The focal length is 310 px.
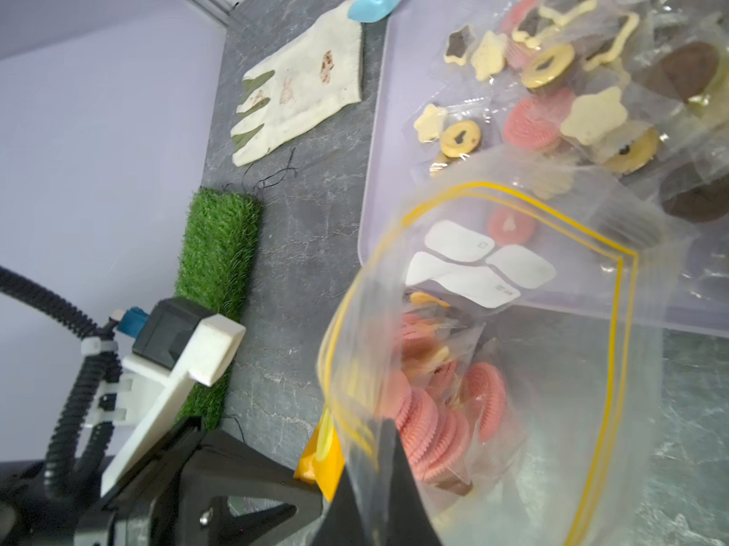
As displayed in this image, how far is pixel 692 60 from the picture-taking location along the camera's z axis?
0.484 feet

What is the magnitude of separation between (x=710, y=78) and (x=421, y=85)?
191 mm

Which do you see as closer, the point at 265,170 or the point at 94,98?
the point at 265,170

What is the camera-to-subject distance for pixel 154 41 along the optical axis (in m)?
0.533

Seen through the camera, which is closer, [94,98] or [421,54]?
[421,54]

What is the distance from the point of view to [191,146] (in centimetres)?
58.6

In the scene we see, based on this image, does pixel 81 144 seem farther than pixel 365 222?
Yes

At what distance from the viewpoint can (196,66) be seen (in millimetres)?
579

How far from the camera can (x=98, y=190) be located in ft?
1.649

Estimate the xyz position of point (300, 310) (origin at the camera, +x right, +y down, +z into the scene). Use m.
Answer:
(-0.073, 0.040, 0.357)

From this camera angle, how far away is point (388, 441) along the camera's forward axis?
3.25 inches

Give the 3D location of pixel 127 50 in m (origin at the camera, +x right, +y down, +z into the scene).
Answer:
(-0.395, -0.346, 0.509)

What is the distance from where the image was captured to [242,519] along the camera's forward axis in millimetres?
181

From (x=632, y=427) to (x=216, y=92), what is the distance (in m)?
0.745

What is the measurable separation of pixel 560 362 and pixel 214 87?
70.5cm

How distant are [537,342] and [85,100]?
2.243 ft

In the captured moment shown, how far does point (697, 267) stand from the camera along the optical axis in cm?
15.6
